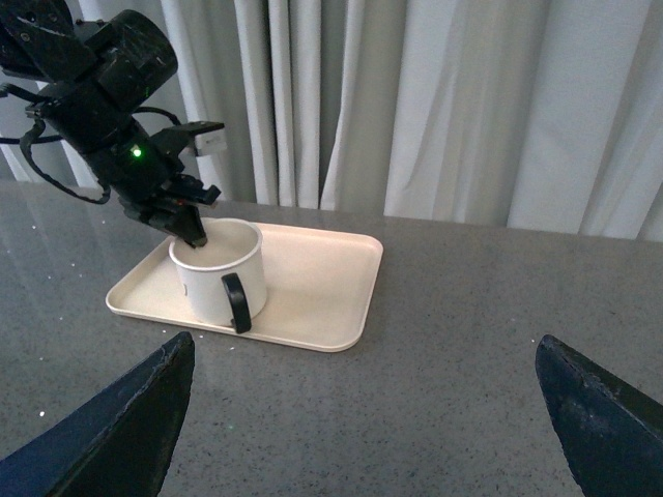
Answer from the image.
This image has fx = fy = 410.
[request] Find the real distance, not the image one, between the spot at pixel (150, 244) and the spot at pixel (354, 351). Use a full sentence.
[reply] In the real scene, the spot at pixel (150, 244) and the spot at pixel (354, 351) are separated by 0.361m, point to point.
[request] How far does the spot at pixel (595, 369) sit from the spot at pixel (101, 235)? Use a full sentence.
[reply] Taking depth into account, the spot at pixel (101, 235) and the spot at pixel (595, 369) are 0.679m apart.
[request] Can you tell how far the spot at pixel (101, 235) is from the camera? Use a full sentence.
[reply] From the look of it, the spot at pixel (101, 235) is 0.626m from the camera.
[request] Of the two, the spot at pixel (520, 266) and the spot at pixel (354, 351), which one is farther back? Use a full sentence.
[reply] Measured from the camera, the farther of the spot at pixel (520, 266) and the spot at pixel (354, 351) is the spot at pixel (520, 266).
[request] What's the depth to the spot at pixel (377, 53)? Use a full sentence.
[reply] The photo places the spot at pixel (377, 53) at a depth of 0.539m.
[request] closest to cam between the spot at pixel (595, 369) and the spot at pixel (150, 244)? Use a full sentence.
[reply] In this photo, of the spot at pixel (595, 369) and the spot at pixel (150, 244), the one closer to the camera is the spot at pixel (595, 369).
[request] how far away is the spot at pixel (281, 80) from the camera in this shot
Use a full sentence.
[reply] The spot at pixel (281, 80) sits 0.582m from the camera.
